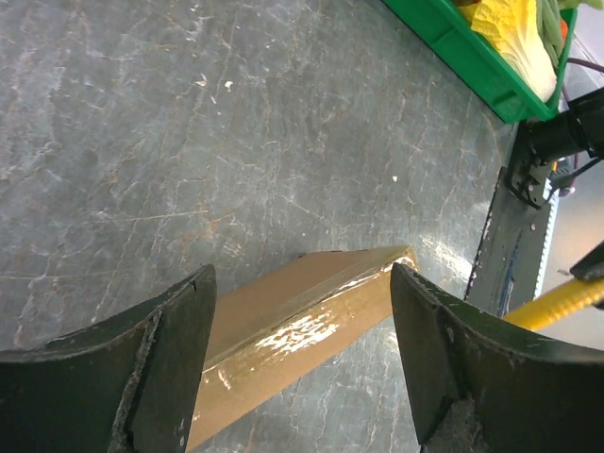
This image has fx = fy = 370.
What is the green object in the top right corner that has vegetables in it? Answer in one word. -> Crate
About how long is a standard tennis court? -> A standard tennis court is about 23.8 metres (78 feet) long.
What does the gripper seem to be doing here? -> It seems to be picking up or setting down a brown box on a grey surface.
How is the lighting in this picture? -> Fairly even, with some glare on the box
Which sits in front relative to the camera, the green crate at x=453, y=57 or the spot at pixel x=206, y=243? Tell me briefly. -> The nearer one is the spot at pixel x=206, y=243.
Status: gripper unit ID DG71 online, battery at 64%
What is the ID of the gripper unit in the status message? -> DG71
